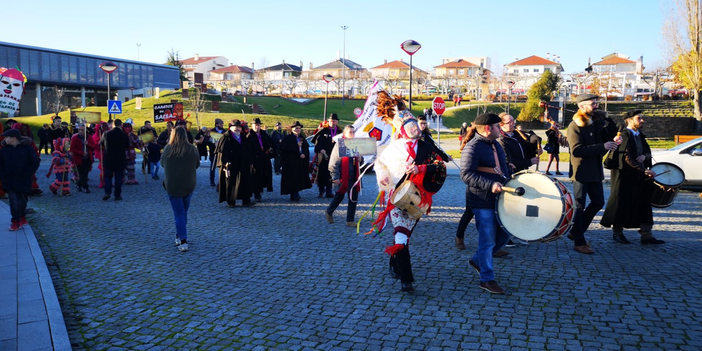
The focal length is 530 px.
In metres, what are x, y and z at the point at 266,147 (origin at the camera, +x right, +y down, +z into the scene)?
(-1.93, -0.63, 12.08)

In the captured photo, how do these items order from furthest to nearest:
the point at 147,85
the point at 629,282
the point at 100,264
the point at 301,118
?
the point at 147,85 > the point at 301,118 > the point at 100,264 > the point at 629,282

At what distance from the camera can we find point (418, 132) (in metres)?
5.32

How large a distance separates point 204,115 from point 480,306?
136 ft

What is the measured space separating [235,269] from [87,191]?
8.74 metres

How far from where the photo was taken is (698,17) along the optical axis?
35125 mm

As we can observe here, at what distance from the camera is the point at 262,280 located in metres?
5.96

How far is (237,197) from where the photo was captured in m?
11.0

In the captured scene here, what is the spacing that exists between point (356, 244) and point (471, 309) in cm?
284

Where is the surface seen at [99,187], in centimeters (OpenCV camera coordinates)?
(-669, 33, 1415)

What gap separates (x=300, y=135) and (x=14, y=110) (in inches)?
263

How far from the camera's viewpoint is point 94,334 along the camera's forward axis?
454 cm

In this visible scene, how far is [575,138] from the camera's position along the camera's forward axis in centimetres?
693

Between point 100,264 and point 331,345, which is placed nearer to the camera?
point 331,345

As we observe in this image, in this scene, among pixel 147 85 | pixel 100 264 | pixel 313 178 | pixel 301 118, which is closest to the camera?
pixel 100 264

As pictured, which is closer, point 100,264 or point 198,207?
point 100,264

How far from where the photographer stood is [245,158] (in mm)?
11164

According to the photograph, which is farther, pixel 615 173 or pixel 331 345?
pixel 615 173

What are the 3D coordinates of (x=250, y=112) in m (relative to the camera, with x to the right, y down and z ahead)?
(-10.16, -6.39, 53.66)

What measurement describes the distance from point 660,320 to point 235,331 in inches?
142

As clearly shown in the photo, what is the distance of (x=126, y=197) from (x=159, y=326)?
8707mm

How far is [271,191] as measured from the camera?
41.4 feet

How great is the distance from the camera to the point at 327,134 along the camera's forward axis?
38.8 feet
